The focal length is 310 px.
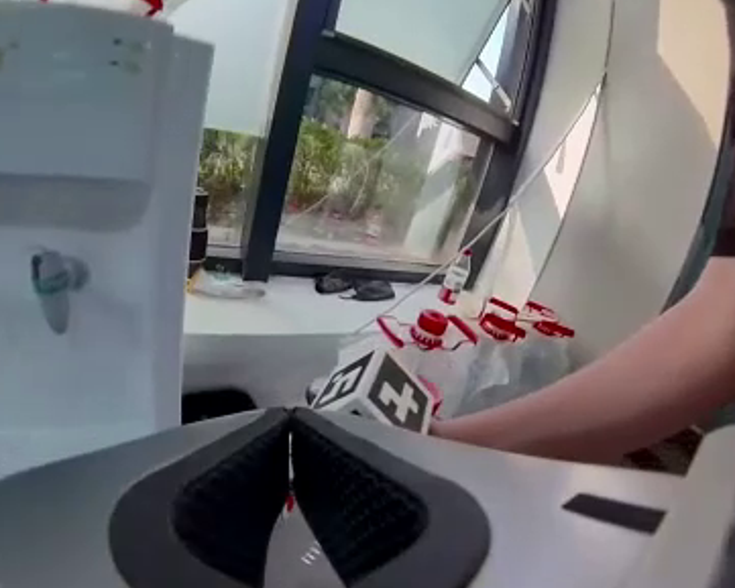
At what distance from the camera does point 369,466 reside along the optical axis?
74 mm

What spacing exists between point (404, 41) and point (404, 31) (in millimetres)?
33

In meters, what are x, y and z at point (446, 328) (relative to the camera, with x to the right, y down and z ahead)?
(0.189, 0.083, 0.750)

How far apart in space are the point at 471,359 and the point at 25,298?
0.80 meters

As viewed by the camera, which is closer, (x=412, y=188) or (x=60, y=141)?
(x=60, y=141)

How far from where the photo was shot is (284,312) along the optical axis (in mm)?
770

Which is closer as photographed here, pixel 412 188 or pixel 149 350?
pixel 149 350

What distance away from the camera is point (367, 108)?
0.87m

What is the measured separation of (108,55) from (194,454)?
0.20 meters

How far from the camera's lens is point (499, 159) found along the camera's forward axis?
47.53 inches

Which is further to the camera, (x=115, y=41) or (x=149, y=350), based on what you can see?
(x=149, y=350)

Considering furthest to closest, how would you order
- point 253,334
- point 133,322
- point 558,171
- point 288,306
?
point 558,171, point 288,306, point 253,334, point 133,322

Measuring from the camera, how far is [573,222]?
1.02 meters

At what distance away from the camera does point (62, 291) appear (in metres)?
0.14

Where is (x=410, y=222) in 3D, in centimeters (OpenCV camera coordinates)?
(17.3, -27.6, 120.9)

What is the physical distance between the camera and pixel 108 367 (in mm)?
211

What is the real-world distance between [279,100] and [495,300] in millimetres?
817

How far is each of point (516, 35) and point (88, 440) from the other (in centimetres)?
170.8

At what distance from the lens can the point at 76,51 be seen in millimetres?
88

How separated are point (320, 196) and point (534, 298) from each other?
86.8 cm

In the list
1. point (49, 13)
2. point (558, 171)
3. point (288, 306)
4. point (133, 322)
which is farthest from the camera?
point (558, 171)

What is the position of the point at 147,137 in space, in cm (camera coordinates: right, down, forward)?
(-13.0, -9.6, 13.9)

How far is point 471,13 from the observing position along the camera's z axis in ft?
2.82
